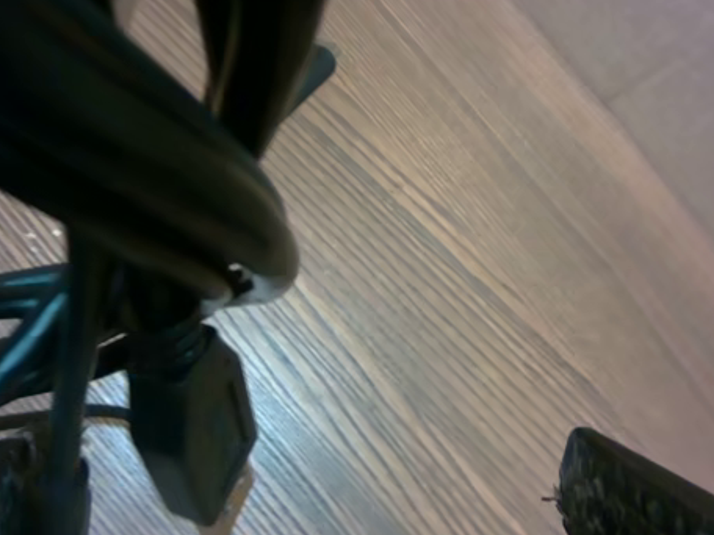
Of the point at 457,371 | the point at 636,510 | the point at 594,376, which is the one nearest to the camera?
the point at 636,510

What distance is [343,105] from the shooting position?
336 millimetres

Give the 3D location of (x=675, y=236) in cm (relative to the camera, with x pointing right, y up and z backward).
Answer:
(28.8, 2.8, -48.1)

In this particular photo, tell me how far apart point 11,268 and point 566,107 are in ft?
1.455

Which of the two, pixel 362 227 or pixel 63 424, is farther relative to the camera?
pixel 362 227

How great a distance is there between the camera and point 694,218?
508 millimetres

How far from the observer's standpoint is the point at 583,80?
1.610ft

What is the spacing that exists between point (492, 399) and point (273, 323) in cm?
14.8

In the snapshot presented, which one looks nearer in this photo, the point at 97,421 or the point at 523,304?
the point at 97,421

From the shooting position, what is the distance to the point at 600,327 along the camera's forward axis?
0.391 metres

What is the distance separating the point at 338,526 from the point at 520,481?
4.85 inches

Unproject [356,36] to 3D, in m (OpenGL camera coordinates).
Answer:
(-0.001, 0.166, -0.363)

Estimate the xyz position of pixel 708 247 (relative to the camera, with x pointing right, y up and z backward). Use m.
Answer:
(0.331, 0.019, -0.502)

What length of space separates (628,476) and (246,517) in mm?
195

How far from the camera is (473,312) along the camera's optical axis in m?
0.335

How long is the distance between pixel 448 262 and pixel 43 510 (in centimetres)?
28.3

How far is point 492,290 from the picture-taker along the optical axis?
0.349 meters

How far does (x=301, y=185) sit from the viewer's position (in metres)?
0.300

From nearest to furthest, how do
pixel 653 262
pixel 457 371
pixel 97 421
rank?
pixel 97 421, pixel 457 371, pixel 653 262

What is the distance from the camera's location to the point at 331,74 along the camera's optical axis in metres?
0.340

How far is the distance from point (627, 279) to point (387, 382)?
0.821ft

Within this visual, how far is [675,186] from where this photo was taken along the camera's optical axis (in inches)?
19.97

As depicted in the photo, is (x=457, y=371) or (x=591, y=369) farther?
(x=591, y=369)
